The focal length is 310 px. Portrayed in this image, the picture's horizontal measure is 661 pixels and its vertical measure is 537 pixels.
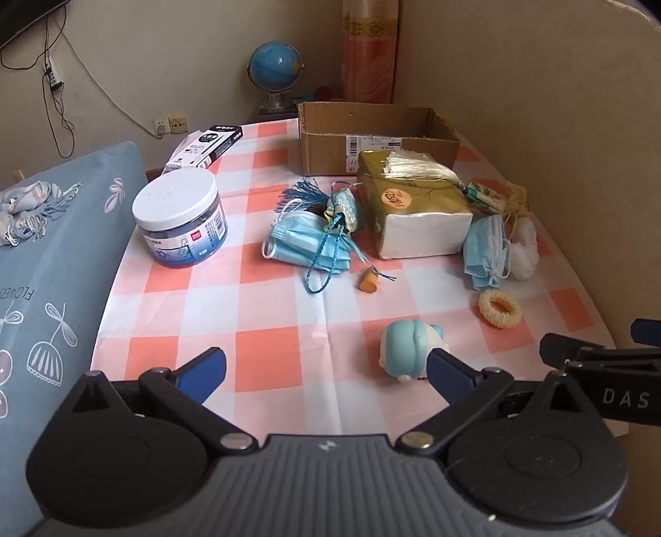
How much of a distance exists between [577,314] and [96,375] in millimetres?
408

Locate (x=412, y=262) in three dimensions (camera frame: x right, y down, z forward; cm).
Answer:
(9.0, -1.6, 31.6)

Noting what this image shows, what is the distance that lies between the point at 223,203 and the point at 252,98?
3.521ft

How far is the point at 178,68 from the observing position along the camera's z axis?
38.62 inches

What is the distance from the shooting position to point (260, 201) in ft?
1.26

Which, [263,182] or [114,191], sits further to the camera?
[114,191]

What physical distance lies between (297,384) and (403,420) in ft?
0.28

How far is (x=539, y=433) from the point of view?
0.05 meters

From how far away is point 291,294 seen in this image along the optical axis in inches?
11.31

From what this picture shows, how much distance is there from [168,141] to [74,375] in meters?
1.19

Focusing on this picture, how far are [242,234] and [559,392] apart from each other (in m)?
0.33

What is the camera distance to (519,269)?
0.28m

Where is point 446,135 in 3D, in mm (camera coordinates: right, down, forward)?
(185, -221, 415)

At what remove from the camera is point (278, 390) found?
22.6cm

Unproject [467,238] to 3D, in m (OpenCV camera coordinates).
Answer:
(0.149, -0.042, 0.302)

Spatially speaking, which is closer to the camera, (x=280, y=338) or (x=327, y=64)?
(x=280, y=338)

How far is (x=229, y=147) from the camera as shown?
491 millimetres

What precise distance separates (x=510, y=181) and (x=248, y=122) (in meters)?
1.20

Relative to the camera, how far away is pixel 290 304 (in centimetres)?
28.0

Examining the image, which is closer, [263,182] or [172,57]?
[263,182]

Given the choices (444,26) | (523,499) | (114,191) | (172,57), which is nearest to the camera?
(523,499)

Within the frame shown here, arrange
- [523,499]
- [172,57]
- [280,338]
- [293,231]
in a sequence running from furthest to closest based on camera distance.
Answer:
[172,57]
[293,231]
[280,338]
[523,499]

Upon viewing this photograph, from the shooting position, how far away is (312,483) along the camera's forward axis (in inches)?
1.90
